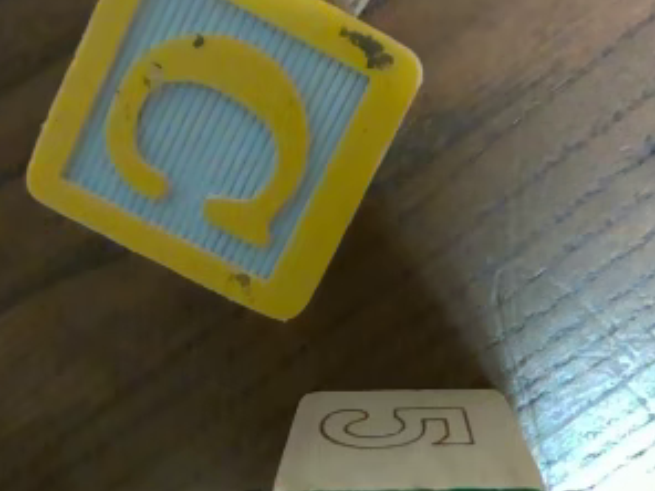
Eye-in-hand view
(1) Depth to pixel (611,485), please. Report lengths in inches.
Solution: It's roughly 4.1 in from the lens.
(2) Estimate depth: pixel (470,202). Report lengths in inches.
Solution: Maybe 3.9 in.
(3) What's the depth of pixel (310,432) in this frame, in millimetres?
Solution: About 90 mm.
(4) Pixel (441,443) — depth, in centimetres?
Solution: Pixel (441,443) sits about 8.5 cm away.
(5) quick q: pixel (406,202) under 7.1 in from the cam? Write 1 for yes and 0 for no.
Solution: 1
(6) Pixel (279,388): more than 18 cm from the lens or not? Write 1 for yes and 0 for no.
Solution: 0
